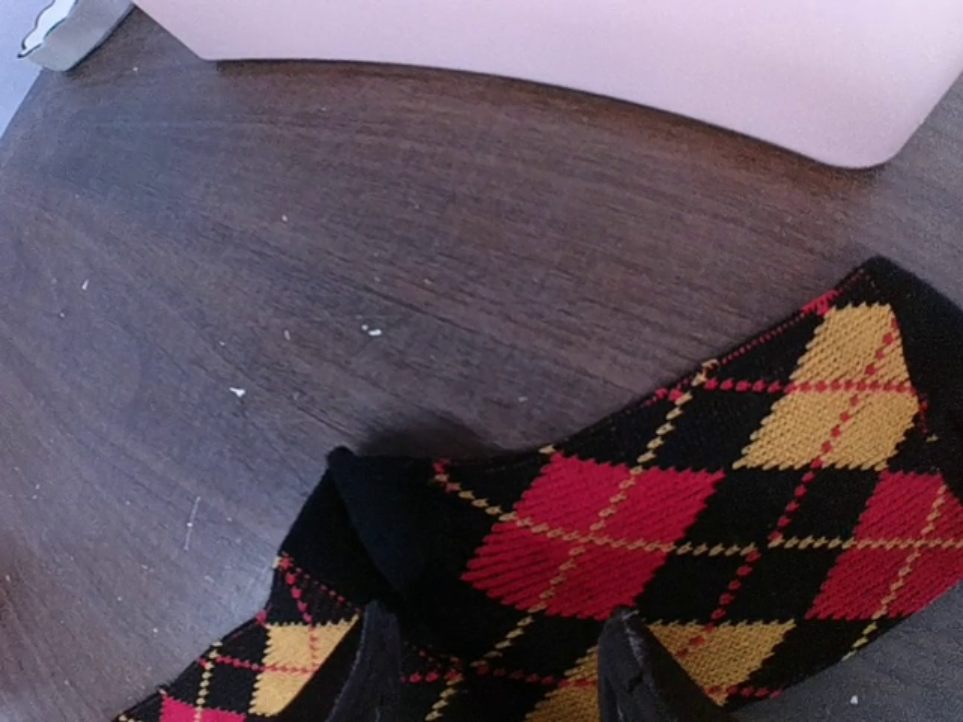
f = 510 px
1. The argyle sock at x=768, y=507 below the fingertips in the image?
No.
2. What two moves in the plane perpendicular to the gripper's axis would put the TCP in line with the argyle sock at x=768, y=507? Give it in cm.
5.5 cm right / 2.3 cm up.
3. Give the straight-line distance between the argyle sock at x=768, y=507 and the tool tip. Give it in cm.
6.0 cm.
